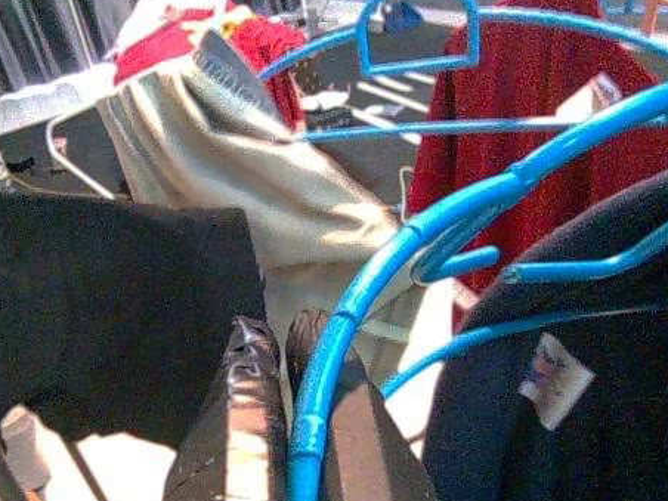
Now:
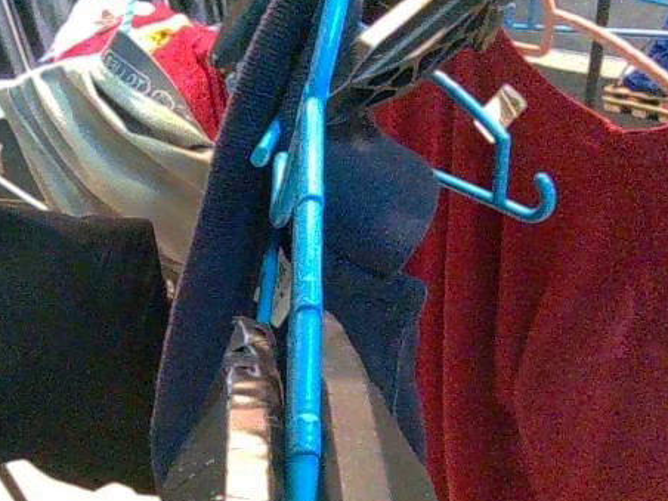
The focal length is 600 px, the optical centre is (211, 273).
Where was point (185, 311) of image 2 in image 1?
moved
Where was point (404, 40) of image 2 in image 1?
moved
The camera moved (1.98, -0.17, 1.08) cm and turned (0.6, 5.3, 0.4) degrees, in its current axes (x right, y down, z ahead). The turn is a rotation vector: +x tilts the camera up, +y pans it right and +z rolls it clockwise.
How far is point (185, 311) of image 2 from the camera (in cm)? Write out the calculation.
In image 1: it moved, so can't triangulate
Depth by eye ~ 14.5 cm
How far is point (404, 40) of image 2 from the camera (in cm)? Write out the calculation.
In image 1: it moved, so can't triangulate
Depth by eye ~ 16.7 cm
